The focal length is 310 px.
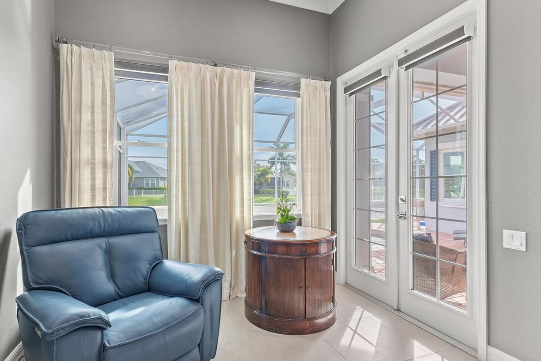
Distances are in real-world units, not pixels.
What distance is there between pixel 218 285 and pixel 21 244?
3.70ft

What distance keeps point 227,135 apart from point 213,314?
1.75 meters

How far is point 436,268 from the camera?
240cm

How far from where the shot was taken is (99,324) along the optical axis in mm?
1301

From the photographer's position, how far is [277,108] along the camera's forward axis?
3589mm

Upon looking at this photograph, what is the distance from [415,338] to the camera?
2.25m

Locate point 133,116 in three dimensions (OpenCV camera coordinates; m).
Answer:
(-1.35, -0.63, 3.00)

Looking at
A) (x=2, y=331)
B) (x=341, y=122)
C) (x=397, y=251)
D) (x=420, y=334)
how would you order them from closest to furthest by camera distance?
(x=2, y=331) < (x=420, y=334) < (x=397, y=251) < (x=341, y=122)

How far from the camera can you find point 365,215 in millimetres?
3184

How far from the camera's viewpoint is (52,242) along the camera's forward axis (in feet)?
5.77

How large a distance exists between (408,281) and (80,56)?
336 centimetres

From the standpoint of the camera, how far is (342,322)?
8.21 ft

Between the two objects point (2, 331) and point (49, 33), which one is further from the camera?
point (49, 33)

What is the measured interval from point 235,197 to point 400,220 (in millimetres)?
1530

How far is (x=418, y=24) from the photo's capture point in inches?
98.0

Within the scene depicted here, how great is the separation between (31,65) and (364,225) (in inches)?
123

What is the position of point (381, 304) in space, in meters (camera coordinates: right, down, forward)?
(1.02, 1.14, 2.87)

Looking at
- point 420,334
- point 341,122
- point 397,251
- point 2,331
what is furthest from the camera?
point 341,122

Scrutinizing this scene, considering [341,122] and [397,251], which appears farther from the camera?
[341,122]

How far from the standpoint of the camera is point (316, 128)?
11.3 ft

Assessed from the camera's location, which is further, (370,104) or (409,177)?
(370,104)

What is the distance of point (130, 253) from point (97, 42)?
197 cm

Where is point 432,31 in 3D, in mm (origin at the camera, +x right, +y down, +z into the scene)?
(1198, -1097, 2391)
